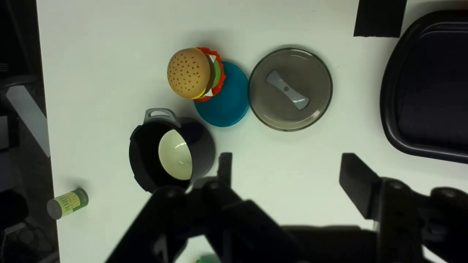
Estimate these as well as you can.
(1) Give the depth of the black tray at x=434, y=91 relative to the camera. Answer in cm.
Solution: ~31.1 cm.
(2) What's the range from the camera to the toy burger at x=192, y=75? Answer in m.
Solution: ~0.363 m.
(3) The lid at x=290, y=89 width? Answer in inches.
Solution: ~4.5 in.
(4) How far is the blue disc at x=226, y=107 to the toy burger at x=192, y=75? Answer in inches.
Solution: ~3.1 in.
